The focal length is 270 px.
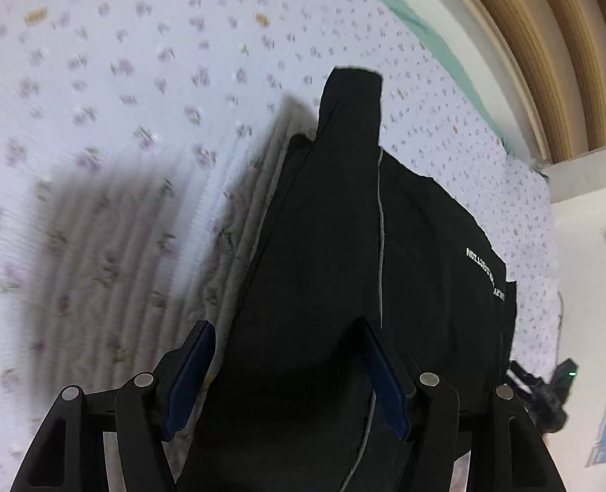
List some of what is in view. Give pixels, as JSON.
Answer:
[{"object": "floral bed", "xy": [97, 128]}]

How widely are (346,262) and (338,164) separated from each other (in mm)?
58

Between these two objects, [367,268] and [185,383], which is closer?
[185,383]

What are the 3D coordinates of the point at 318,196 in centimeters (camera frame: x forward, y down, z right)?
(14.0, -2.6, 0.8)

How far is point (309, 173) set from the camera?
0.476 ft

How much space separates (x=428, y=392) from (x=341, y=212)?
97 millimetres

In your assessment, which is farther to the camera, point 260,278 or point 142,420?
point 260,278

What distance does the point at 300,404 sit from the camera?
0.342 feet

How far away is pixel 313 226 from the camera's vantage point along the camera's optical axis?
134mm

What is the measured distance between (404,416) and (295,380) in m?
0.055

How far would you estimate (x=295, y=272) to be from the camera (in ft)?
0.406

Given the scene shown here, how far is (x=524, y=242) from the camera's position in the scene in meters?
0.587

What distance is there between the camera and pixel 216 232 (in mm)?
160

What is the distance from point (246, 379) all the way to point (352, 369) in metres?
0.049

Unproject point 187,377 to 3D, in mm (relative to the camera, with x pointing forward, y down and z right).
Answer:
(78, 44, -39)

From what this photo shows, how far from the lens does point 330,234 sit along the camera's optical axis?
135 millimetres

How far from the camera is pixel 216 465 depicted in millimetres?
83

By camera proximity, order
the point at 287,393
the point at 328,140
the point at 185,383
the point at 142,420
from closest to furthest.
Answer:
the point at 142,420 → the point at 185,383 → the point at 287,393 → the point at 328,140
